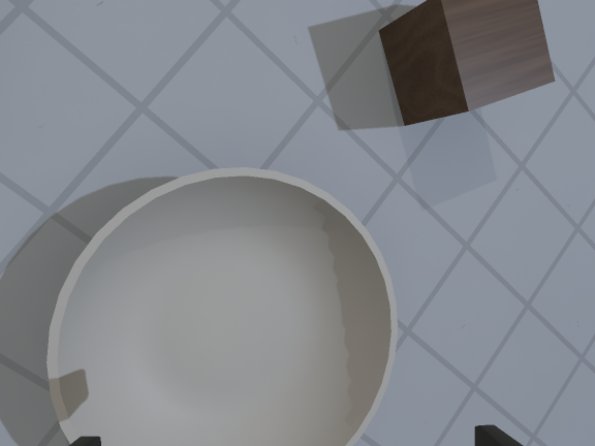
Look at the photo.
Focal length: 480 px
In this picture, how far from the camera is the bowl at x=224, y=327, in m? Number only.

0.196

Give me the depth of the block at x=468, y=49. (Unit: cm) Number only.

17.9

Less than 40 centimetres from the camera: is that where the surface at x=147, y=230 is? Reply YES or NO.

YES

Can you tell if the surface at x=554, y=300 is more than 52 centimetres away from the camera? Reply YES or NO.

NO

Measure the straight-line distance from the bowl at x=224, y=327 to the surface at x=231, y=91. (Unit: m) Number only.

0.096

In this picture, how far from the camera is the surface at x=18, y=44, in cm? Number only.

16.8

